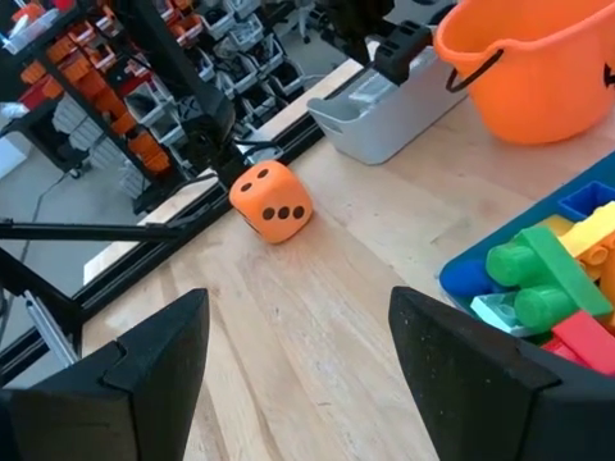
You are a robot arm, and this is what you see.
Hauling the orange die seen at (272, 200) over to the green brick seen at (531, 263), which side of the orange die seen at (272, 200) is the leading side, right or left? Right
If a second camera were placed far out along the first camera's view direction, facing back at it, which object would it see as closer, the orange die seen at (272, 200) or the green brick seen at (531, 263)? The orange die
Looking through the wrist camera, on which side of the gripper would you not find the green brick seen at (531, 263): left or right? Left
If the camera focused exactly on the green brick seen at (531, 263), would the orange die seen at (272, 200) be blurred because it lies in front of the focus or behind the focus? Behind the focus
